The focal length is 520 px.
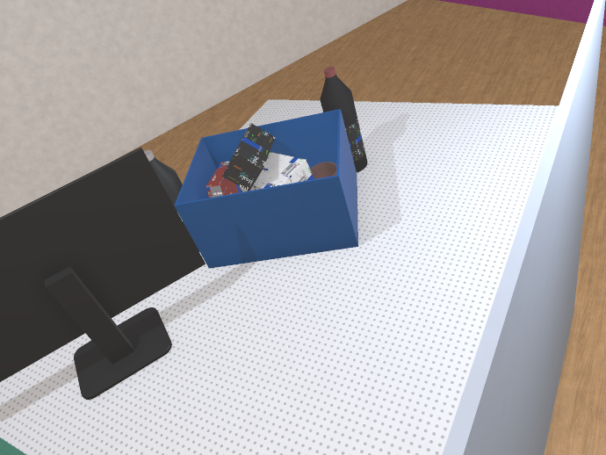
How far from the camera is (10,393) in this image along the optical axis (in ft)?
4.031

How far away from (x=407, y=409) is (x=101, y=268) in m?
0.676

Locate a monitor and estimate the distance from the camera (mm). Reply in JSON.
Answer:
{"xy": [71, 278], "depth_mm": 1045}

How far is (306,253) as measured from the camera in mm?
1311

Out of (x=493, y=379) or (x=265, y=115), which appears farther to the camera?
(x=265, y=115)

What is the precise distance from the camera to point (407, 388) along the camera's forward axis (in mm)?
968

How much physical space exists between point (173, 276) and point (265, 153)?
1.230 feet

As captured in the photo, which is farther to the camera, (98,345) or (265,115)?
(265,115)

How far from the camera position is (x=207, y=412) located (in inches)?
41.20

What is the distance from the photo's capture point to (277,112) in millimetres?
1925

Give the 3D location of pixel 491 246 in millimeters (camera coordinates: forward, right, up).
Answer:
(1170, 425, -42)

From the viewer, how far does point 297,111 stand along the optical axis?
188.9cm

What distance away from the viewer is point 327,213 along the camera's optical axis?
1219mm

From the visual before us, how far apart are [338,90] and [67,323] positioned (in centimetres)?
86.0

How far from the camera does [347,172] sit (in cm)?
129.7

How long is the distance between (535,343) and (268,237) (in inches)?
24.98

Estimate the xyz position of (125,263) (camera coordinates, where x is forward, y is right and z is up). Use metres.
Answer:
(1.117, -0.382, -0.078)

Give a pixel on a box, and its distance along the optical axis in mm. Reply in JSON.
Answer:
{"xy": [249, 157], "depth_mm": 1236}
